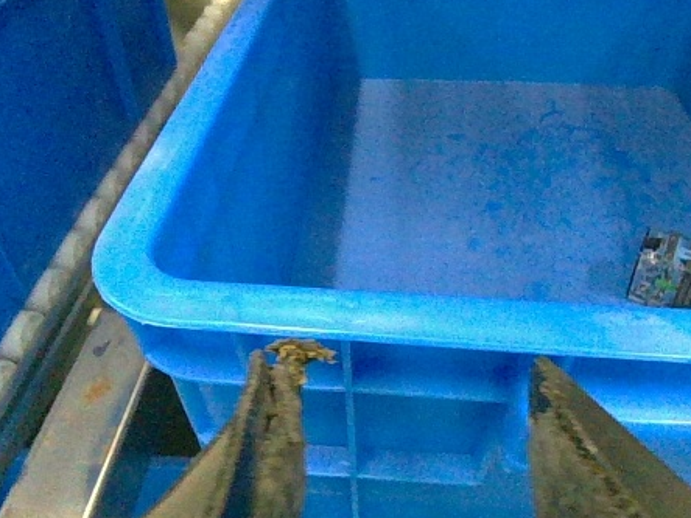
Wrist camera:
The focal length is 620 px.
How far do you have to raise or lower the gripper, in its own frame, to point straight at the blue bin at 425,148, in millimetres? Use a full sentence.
The up/down move of the end effector in its own frame that lines it up with the blue bin at 425,148 is 125 mm down.

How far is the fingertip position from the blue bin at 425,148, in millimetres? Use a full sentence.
From the fingertips, the distance to the blue bin at 425,148 comes to 421 mm.

